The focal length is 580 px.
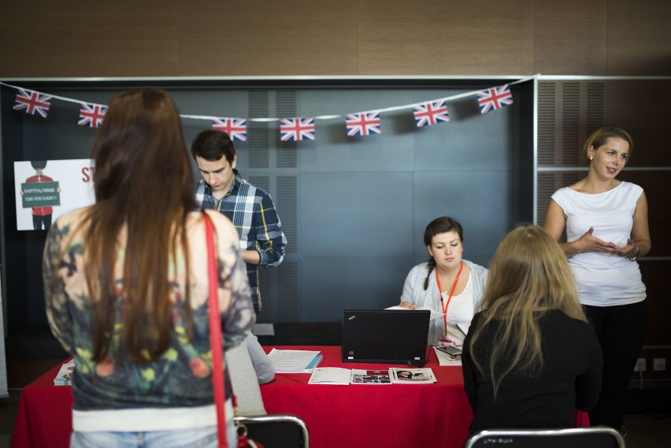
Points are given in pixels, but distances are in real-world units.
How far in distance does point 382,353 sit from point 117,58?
2774 mm

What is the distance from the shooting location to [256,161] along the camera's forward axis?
4137 millimetres

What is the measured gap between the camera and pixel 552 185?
12.8 ft

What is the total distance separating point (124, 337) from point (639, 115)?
12.6ft

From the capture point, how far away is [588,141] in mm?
2768

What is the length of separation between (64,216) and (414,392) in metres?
1.33

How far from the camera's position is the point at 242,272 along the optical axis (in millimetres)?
1111

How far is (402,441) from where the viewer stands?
201 centimetres

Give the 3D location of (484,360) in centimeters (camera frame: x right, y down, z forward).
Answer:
(42, 38, 164)

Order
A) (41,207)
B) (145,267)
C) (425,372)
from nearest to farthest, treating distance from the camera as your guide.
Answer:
(145,267), (425,372), (41,207)

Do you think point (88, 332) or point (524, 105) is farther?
point (524, 105)

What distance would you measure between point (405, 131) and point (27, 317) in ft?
9.87

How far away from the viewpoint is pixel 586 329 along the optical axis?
1626 millimetres

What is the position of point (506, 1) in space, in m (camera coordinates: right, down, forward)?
(1.14, -1.49, 3.89)

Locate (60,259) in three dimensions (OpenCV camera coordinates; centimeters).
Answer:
(-50, 6, 106)

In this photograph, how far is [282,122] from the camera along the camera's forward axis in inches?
154

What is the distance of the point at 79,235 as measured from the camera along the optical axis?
3.43 feet

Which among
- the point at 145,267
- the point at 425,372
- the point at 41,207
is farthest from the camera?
the point at 41,207

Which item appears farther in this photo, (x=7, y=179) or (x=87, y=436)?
(x=7, y=179)

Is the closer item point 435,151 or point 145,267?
point 145,267

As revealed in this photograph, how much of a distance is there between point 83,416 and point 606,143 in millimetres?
2429

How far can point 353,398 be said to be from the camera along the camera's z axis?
6.57 feet

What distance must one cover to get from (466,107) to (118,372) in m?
3.57
